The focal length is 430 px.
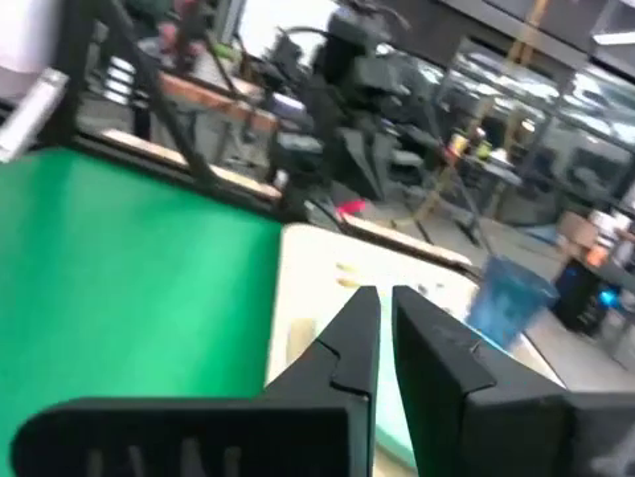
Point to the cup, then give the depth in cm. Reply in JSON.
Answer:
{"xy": [512, 298], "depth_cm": 50.1}

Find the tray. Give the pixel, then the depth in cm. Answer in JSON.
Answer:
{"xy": [315, 270], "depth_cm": 58.8}

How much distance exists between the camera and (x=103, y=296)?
39.3 centimetres

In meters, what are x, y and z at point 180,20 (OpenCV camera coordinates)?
(-0.571, -0.913, 1.843)

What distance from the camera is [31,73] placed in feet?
11.365

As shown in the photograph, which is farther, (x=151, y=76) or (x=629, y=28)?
(x=629, y=28)

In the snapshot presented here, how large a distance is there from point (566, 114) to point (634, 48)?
3.019ft

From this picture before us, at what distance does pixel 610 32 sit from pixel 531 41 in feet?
2.690

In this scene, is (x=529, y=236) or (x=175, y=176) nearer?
(x=175, y=176)

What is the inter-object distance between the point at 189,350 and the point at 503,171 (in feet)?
15.744

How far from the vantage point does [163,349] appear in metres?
0.357

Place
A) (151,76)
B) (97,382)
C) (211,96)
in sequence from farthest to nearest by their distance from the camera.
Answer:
1. (211,96)
2. (151,76)
3. (97,382)

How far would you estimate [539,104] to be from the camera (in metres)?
4.537

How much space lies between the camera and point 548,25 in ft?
14.218

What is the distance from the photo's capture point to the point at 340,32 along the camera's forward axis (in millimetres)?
448

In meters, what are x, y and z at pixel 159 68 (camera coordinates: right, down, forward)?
(-0.599, -0.648, 1.684)

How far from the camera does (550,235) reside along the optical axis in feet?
15.960

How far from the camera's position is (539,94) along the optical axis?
451.3 cm

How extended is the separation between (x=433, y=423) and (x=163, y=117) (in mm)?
668
